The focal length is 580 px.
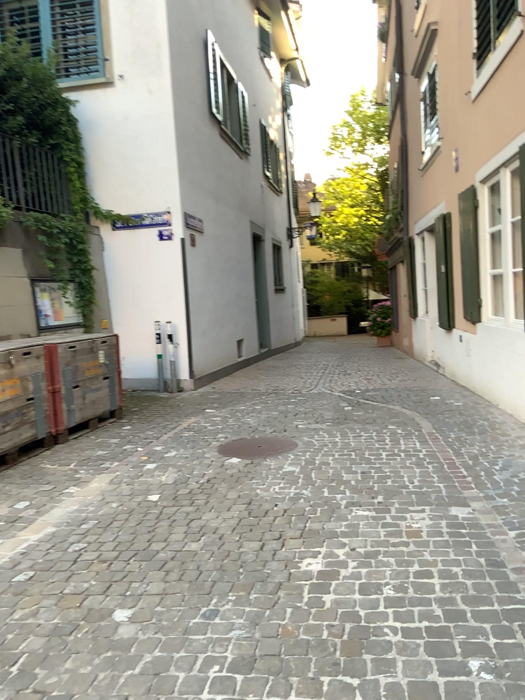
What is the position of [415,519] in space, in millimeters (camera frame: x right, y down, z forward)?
(796, 915, 3002)

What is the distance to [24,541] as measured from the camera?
3.23 metres

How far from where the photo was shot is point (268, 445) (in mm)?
4801

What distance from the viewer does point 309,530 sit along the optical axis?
3008 mm

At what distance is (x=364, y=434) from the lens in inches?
195

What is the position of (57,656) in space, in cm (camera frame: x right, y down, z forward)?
(-74, 115, 212)

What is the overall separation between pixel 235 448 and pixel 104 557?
6.40 feet

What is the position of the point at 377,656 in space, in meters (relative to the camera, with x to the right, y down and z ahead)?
(0.38, 1.04, 1.92)

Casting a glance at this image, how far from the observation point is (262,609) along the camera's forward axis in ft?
7.48

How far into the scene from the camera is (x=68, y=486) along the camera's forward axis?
4.11 meters

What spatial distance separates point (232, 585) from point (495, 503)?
154cm

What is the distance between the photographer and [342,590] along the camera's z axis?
2.36 meters

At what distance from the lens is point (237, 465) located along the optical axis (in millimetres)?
4371

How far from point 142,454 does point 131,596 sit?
2.40 meters

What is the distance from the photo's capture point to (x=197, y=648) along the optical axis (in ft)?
6.80

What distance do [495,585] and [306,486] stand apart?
5.09ft
